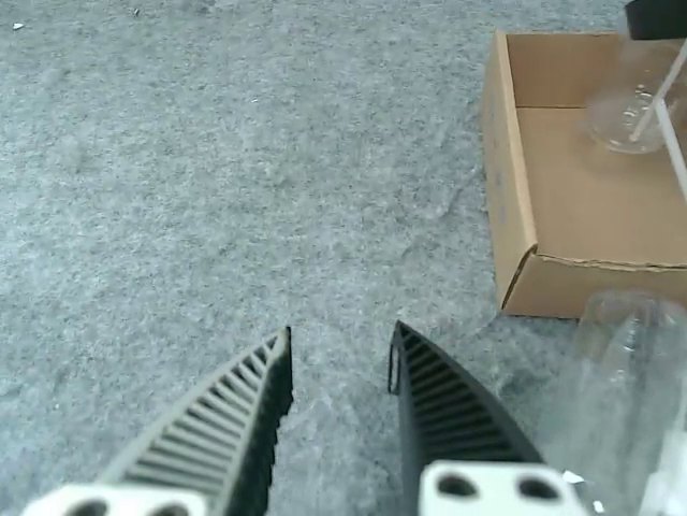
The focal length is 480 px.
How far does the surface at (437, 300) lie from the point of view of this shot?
It's roughly 23.1 centimeters from the lens.
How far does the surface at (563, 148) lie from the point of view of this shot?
It's roughly 28.3 centimeters from the lens.
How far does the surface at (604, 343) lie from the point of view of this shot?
It's roughly 20.6 centimeters from the lens.
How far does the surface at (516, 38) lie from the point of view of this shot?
It's roughly 26.8 centimeters from the lens.
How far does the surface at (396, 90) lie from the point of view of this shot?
It's roughly 32.7 centimeters from the lens.
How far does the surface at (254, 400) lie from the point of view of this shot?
It's roughly 9.5 centimeters from the lens.
